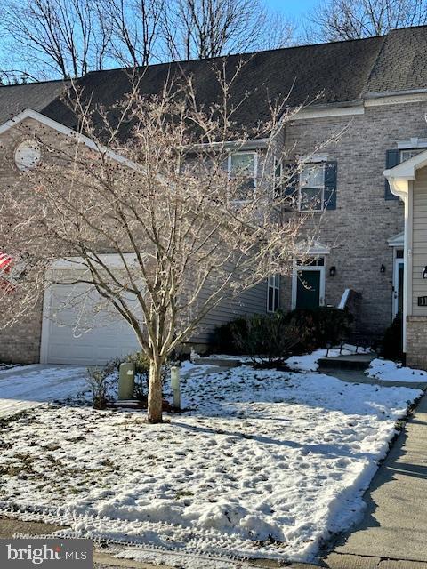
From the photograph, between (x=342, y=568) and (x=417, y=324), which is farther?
(x=417, y=324)

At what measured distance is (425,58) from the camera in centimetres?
1878

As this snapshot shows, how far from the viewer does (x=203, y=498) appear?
495 centimetres

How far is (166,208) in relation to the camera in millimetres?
7781

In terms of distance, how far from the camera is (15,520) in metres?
4.69

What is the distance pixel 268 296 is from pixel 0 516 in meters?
14.3

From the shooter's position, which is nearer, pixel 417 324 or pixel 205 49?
pixel 417 324

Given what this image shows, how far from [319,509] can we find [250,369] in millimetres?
7060

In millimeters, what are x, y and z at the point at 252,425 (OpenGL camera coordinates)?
(465, -1693, -7516)

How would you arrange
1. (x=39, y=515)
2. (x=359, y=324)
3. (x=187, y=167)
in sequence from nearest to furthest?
(x=39, y=515) → (x=187, y=167) → (x=359, y=324)

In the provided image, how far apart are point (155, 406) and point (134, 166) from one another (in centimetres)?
309

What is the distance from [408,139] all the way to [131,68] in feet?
40.5

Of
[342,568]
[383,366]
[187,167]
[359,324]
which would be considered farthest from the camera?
[359,324]

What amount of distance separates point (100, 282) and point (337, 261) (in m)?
11.6

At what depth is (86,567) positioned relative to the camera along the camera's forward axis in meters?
3.81

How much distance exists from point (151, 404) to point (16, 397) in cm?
313

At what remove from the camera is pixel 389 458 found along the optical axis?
6.34m

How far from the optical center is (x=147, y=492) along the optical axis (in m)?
5.12

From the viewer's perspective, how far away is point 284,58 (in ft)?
70.1

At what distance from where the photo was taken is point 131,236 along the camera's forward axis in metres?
7.62

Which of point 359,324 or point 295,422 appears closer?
point 295,422

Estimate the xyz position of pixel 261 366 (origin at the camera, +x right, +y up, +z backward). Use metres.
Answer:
(0.94, -1.59, -12.08)

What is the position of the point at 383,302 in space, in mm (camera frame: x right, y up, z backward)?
(4721, -505, -17344)
